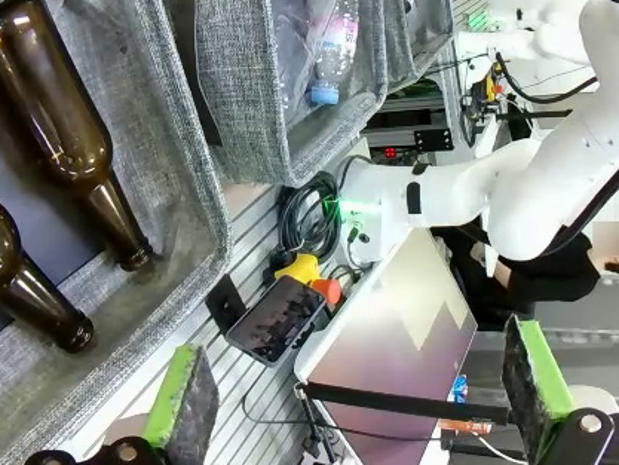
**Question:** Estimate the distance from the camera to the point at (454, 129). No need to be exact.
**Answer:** 2.07 meters

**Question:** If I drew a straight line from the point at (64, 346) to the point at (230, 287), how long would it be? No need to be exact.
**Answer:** 0.43 meters

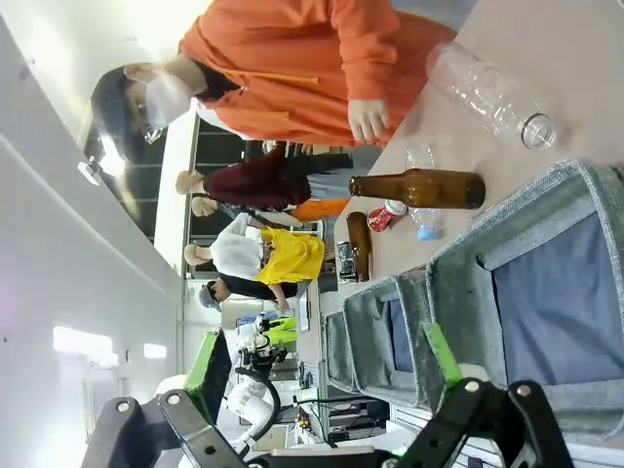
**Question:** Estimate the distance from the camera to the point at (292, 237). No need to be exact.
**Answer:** 2.59 meters

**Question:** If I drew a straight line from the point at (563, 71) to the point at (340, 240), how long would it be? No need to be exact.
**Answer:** 1.01 meters

